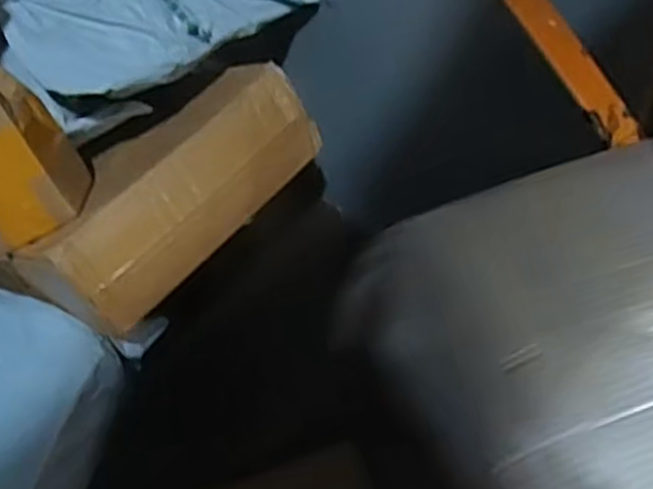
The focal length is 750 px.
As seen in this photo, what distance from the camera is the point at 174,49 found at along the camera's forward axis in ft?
1.976

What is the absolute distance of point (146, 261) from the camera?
1.884 feet

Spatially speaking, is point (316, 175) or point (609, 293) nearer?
point (609, 293)

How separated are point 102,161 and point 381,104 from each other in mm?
285

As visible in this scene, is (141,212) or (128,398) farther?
(128,398)

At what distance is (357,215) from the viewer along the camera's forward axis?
842mm

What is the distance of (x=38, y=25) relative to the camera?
0.579 m

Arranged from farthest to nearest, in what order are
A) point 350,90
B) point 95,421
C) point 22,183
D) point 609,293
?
point 350,90, point 95,421, point 22,183, point 609,293

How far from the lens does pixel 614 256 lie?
1.450 feet

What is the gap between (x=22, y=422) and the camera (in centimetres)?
55.1

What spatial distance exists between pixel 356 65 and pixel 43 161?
349 mm

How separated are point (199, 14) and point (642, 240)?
0.383 metres

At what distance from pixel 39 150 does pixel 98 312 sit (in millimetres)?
131

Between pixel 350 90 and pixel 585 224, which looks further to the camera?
pixel 350 90

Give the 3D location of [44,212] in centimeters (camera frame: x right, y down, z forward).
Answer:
(-22.1, -2.5, 56.4)

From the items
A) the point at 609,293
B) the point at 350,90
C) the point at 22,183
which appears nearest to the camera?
the point at 609,293

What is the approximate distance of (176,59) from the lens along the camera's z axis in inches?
23.72

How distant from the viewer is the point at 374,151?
2.625 ft

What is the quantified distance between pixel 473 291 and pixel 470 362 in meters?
0.039

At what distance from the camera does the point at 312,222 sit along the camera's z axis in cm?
83.3

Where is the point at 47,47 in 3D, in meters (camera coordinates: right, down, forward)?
(-0.223, -0.157, 0.581)

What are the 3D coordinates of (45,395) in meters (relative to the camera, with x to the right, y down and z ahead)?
(-0.222, 0.119, 0.562)

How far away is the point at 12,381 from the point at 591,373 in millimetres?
424
